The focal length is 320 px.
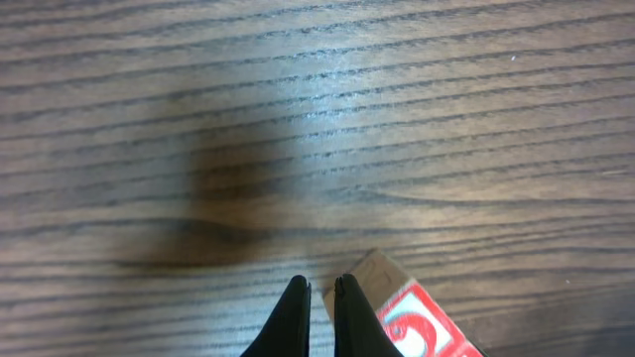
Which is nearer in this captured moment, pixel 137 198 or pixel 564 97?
pixel 137 198

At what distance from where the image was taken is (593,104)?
0.14 m

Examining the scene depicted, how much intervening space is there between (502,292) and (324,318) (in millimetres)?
78

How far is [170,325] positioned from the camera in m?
0.11

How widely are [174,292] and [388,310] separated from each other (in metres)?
0.07

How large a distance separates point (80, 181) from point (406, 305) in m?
0.11

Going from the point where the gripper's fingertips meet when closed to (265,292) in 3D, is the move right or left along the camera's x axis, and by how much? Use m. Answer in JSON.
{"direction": "left", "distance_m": 0.019}

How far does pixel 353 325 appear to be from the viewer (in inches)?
2.59

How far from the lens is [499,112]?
0.418 feet

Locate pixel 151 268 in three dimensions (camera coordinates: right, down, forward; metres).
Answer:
(-0.057, 0.030, 0.109)

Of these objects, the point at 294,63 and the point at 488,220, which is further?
the point at 488,220

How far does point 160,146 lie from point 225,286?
5.3 cm

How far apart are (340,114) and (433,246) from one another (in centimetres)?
6.4

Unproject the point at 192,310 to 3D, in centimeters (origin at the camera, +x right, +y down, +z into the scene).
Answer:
(-4.5, 4.7, 11.4)

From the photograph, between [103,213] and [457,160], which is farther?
[457,160]

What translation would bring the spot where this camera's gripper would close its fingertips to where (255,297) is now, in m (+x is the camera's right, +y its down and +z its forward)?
(-0.022, 0.009, 0.022)

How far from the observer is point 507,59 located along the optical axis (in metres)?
0.13

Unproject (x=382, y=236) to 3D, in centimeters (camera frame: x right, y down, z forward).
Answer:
(2.4, 2.2, 12.4)

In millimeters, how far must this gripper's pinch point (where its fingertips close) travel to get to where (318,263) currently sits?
25

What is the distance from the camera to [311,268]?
0.12 meters

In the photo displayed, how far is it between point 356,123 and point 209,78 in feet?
0.17

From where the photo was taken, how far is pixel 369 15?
4.48 inches

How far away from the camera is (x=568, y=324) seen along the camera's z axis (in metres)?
0.15

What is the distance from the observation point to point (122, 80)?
102mm

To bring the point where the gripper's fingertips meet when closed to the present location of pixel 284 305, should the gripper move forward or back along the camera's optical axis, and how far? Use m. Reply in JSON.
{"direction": "back", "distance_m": 0.021}
